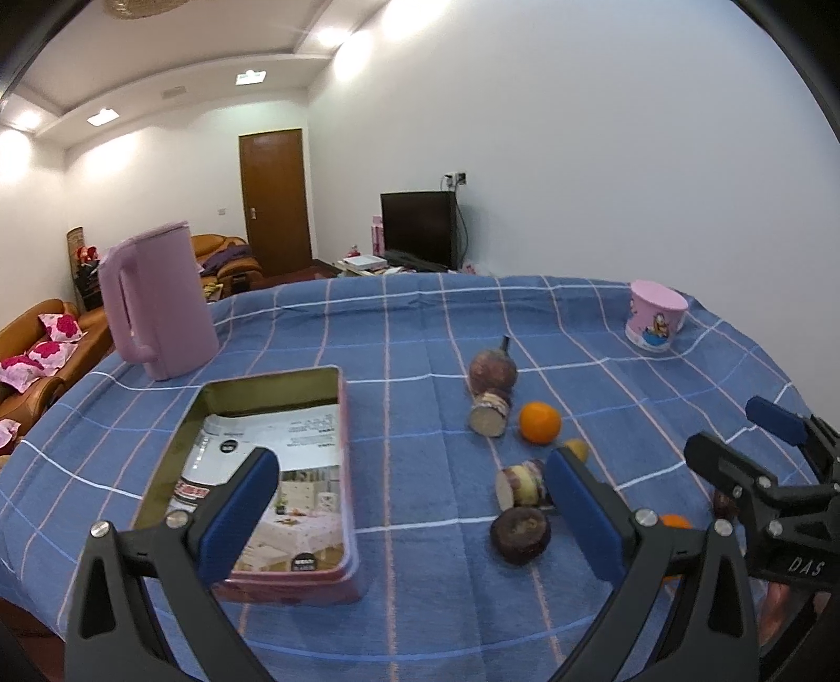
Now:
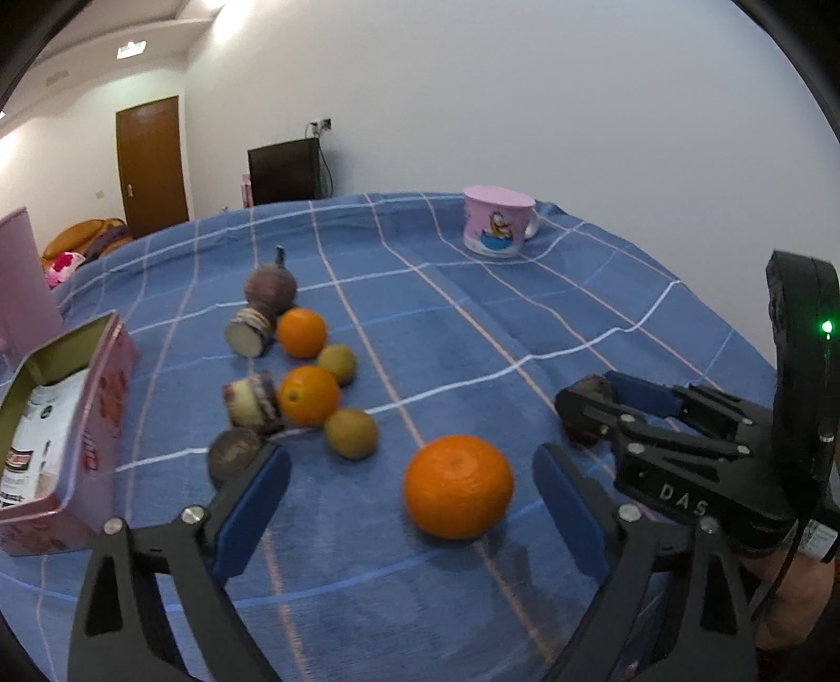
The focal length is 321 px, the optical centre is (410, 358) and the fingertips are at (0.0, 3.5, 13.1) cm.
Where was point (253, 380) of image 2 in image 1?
[531, 468]
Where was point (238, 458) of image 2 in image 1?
[528, 531]
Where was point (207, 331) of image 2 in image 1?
[429, 401]
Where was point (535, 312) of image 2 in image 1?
[691, 412]
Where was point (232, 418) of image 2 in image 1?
[515, 499]
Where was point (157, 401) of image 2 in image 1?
[397, 467]
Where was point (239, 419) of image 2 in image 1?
[520, 499]
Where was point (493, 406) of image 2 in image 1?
[673, 493]
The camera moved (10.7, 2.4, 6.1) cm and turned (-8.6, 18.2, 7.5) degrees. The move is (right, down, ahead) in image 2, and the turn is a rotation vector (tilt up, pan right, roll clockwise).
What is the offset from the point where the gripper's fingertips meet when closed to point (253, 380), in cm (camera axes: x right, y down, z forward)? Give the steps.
Same point in image 1: (531, 468)
Lens distortion: too large to triangulate
Depth ≈ 16.0 cm
Right of the camera ≈ -8.6 cm
Down from the camera ≈ 1.2 cm
From the fingertips = (right, down, depth) - fingertips = (-8.6, 1.2, 16.0) - (0.0, 3.5, 13.1) = (-8.6, -2.3, 2.9) cm
Between the fingers? no
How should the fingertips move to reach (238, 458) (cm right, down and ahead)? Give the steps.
Same point in image 1: (528, 531)
Lens distortion: too large to triangulate
Depth ≈ 12.9 cm
Right of the camera ≈ -8.1 cm
Down from the camera ≈ 4.7 cm
From the fingertips = (right, down, depth) - fingertips = (-8.1, 4.7, 12.9) - (0.0, 3.5, 13.1) = (-8.1, 1.2, -0.2) cm
Between the fingers? no
